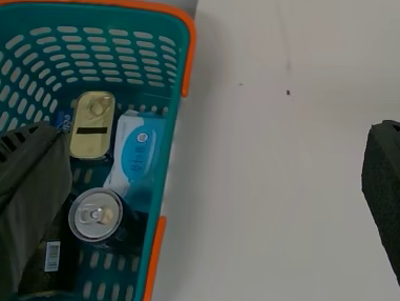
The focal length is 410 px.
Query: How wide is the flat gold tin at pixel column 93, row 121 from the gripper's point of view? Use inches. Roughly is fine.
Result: 2
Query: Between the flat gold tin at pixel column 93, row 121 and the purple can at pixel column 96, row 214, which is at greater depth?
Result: flat gold tin
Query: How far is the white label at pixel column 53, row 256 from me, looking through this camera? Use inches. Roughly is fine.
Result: 19
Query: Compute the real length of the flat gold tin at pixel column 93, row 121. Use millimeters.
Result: 100
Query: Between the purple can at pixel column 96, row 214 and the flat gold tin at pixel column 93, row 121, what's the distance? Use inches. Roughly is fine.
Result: 7
